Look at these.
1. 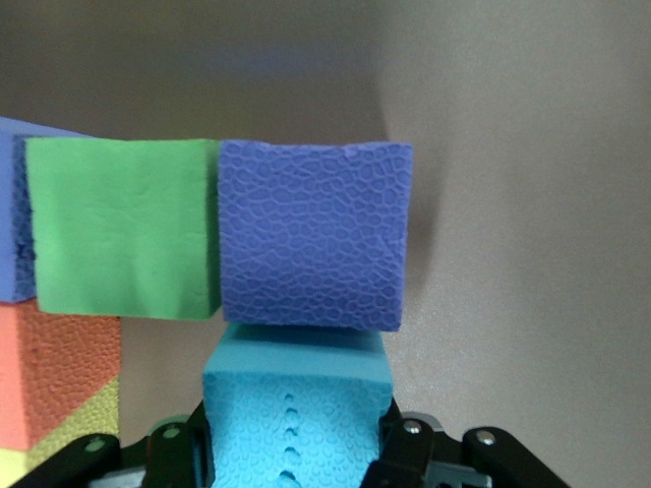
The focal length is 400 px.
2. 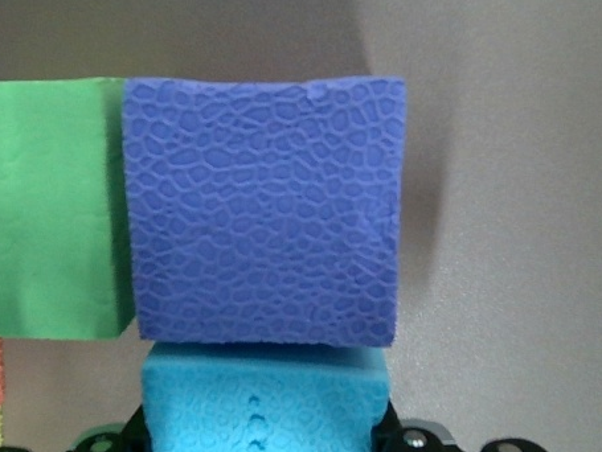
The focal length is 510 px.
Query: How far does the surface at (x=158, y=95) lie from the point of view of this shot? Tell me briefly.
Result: 0.102 m or so.
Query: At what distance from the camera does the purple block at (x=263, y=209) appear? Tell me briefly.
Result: About 0.107 m.
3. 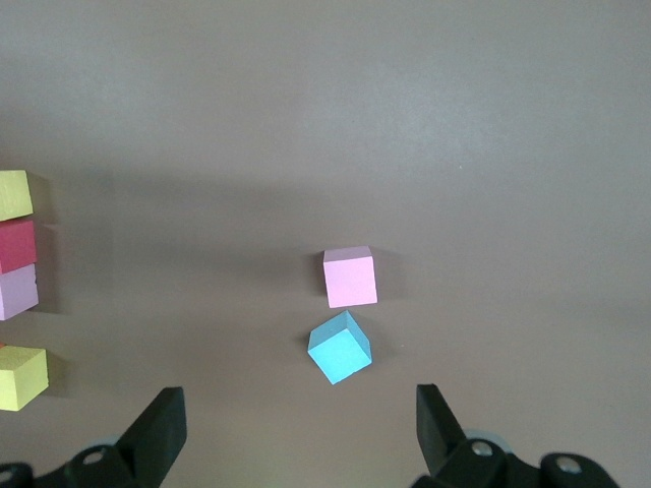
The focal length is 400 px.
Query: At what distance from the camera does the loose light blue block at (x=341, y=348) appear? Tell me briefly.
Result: Roughly 0.503 m.
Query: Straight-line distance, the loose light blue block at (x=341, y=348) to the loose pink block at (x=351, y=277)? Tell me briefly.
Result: roughly 0.098 m
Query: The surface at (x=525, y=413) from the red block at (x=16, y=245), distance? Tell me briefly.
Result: Straight line: 0.749 m.
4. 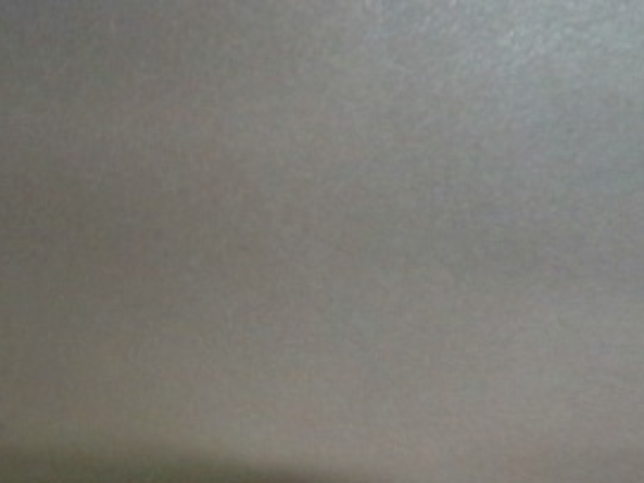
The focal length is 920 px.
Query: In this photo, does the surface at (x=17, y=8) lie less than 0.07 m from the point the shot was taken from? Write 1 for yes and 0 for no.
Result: 0
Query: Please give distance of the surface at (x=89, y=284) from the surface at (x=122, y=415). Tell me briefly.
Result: 0.025 m or so.
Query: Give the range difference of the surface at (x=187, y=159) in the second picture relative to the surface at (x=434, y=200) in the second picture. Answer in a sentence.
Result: I'd say -0.064 m.
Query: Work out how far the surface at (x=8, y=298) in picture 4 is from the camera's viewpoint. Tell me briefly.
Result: Approximately 0.150 m.
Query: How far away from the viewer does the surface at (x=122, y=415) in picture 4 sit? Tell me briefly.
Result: Roughly 0.159 m.
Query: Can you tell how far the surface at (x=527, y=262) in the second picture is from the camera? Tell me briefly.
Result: 0.173 m.
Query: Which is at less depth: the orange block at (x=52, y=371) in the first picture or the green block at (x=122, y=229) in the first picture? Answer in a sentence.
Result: It looks like the green block is nearer.
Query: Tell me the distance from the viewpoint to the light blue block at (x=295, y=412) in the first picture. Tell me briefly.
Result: Roughly 0.121 m from the viewpoint.
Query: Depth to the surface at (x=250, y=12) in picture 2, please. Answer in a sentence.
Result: It's 0.158 m away.
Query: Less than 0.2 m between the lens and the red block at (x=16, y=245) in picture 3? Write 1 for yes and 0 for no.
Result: 0
